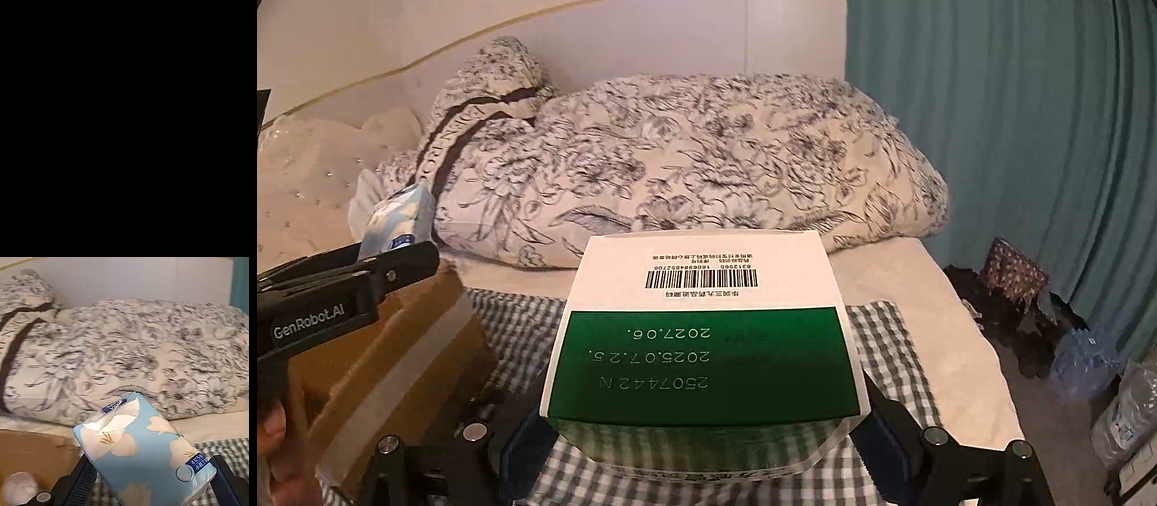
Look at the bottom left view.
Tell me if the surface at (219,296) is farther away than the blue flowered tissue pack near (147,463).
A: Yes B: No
A
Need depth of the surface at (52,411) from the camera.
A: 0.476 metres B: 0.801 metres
A
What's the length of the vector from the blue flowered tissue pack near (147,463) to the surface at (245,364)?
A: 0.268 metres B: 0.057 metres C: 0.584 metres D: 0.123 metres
C
